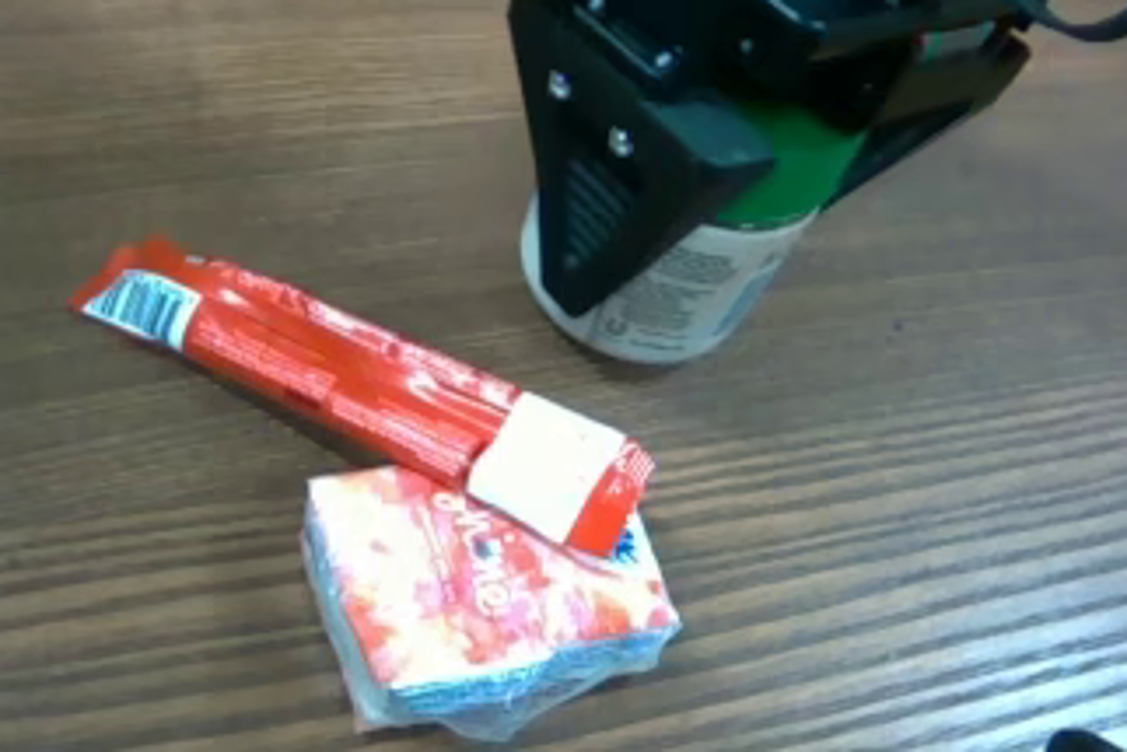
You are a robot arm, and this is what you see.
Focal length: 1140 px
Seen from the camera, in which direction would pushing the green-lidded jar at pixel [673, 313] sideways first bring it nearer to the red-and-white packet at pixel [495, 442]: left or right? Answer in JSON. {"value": "left"}
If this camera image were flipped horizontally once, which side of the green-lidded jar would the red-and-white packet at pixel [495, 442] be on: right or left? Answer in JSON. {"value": "right"}
